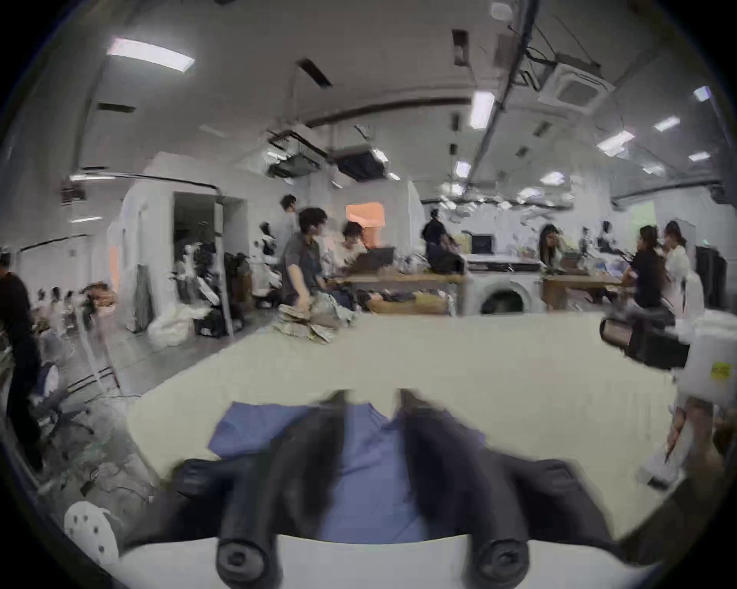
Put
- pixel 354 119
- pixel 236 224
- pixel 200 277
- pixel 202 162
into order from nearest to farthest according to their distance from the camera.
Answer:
pixel 200 277 → pixel 202 162 → pixel 236 224 → pixel 354 119

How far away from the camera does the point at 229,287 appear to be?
4.068 metres

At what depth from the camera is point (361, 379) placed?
1.883ft

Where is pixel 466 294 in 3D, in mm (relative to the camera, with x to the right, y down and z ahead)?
(678, -7, 1419)

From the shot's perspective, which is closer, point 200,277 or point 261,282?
point 200,277

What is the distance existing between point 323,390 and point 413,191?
23.224 ft

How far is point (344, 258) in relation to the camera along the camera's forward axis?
2223 millimetres

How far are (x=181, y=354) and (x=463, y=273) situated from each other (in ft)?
9.957

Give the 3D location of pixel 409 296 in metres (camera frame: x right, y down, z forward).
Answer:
(0.408, 0.010, 2.158)

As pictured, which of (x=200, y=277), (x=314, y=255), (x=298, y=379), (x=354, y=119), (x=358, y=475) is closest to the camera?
(x=358, y=475)

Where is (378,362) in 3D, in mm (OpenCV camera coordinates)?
(31, 213, 670)

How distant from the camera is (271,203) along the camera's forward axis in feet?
16.046

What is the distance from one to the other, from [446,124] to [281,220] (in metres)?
5.976

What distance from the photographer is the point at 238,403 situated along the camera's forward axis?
1.449 ft

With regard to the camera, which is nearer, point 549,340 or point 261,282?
point 549,340

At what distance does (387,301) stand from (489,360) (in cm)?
151.3

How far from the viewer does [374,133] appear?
5948mm

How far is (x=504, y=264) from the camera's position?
1299 millimetres

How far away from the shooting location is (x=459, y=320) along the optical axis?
3.440 ft

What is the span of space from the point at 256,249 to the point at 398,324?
3266 mm

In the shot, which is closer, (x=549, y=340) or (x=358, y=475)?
(x=358, y=475)

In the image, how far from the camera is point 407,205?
5.980 m

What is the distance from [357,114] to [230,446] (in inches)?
185.06
